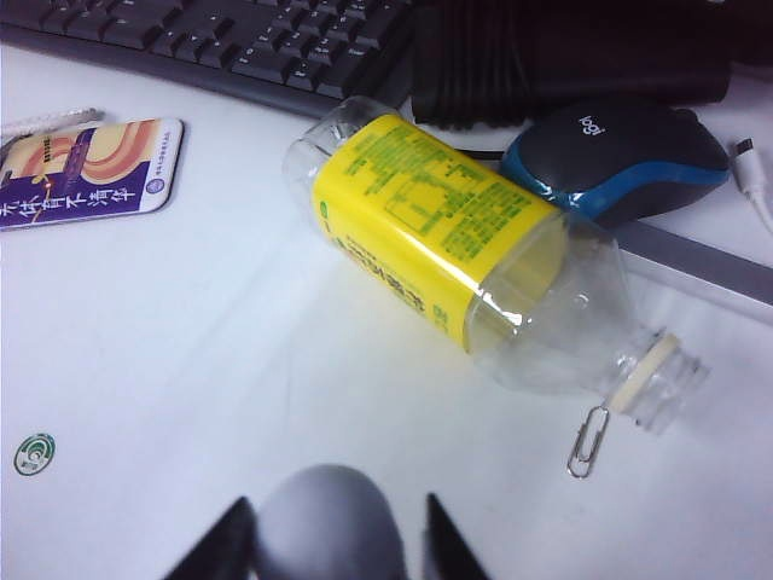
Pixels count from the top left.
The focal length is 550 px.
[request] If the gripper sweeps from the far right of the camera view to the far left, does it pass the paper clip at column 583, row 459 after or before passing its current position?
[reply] Before.
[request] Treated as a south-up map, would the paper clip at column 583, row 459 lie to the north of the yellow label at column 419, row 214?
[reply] Yes.
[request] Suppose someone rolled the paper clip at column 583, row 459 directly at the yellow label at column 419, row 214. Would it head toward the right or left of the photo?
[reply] Left.
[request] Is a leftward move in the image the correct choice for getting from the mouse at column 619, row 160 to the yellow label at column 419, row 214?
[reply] Yes.
